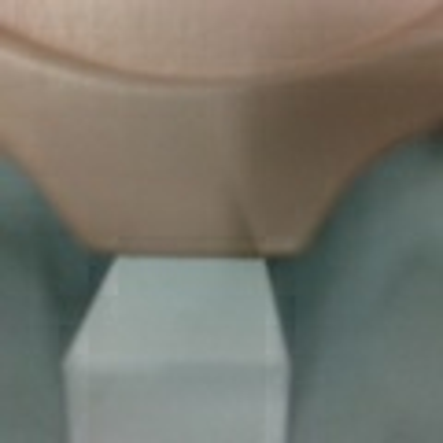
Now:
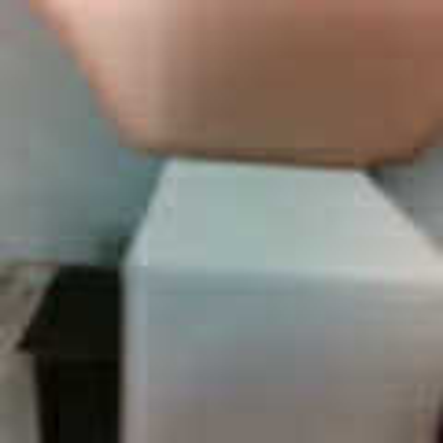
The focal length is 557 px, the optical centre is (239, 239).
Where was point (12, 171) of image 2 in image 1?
out of view
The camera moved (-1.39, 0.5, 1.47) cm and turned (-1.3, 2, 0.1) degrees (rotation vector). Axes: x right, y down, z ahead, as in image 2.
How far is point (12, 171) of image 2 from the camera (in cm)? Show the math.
In image 1: out of view, so can't triangulate
Estimated depth ≈ 7.2 cm
